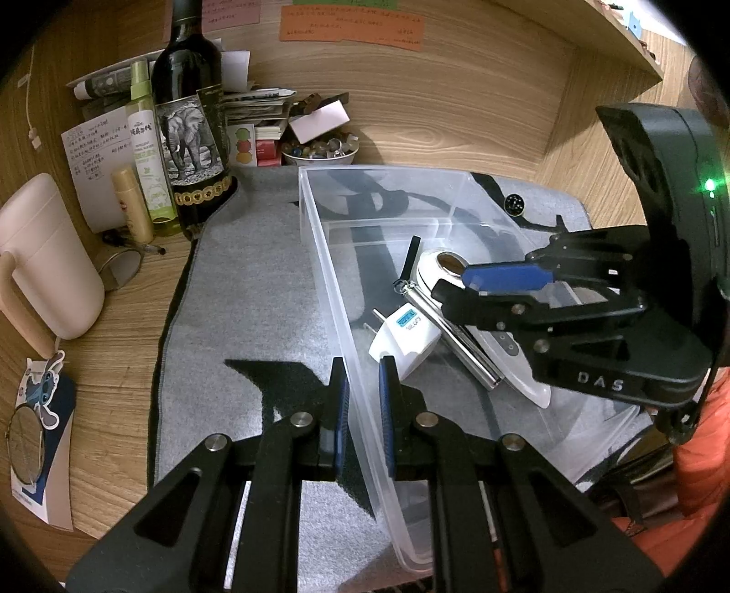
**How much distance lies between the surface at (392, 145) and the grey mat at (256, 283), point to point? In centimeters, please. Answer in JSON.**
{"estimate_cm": 33.8}

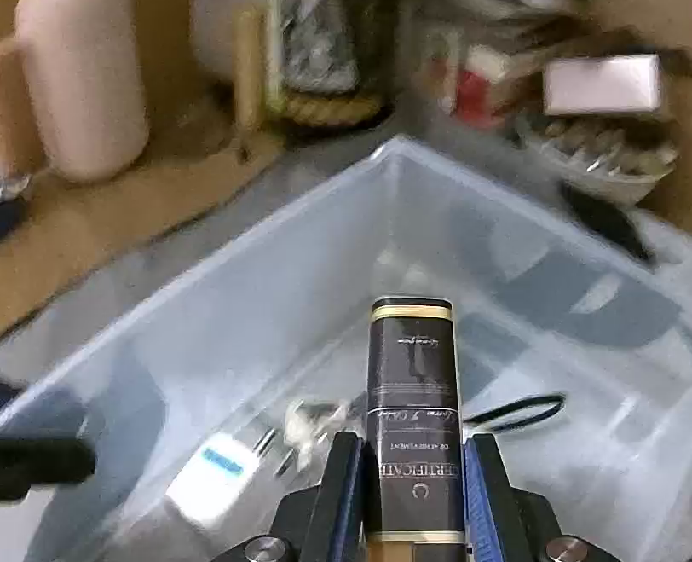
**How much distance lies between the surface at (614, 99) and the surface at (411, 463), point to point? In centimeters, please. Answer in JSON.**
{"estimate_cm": 26.5}

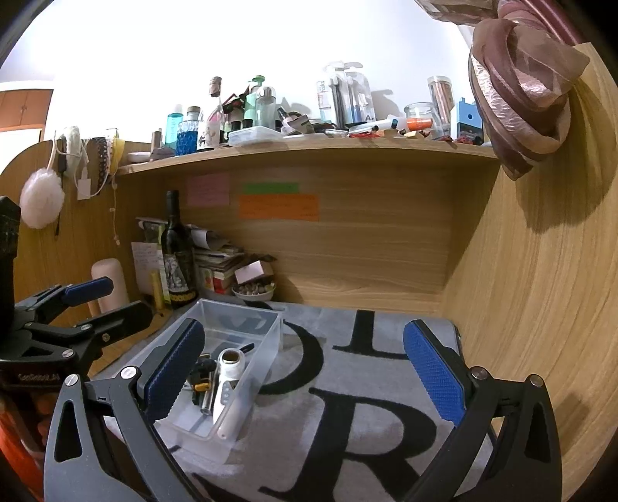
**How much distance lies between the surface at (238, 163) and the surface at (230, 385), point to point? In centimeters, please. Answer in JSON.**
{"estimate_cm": 40.5}

